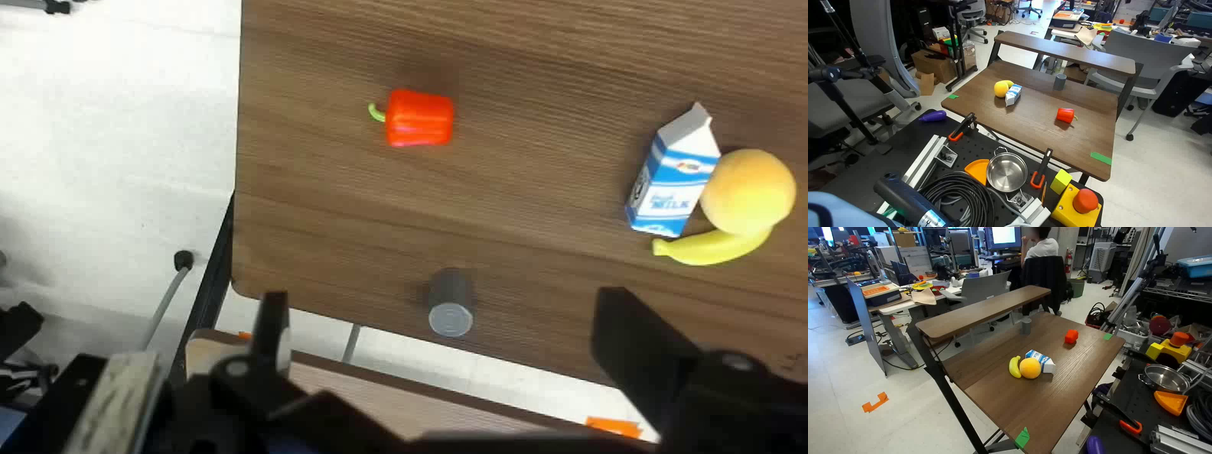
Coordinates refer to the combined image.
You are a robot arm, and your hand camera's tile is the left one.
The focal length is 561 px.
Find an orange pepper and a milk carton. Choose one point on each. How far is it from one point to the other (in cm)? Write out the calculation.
Orange pepper: pixel (421, 117), depth ~ 47.1 cm
Milk carton: pixel (672, 177), depth ~ 43.6 cm
Offset in the image plane ~ 19.8 cm
Depth offset = 47.1 - 43.6 = 3.5 cm
Straight-line distance = sqrt(offset in the image plane**2 + depth offset**2) = sqrt(19.8**2 + 3.5**2) = 20.1 cm
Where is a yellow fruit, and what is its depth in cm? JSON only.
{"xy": [750, 191], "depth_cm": 42.1}
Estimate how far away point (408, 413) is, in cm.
68.1
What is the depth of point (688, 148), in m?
0.42
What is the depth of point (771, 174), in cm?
42.1
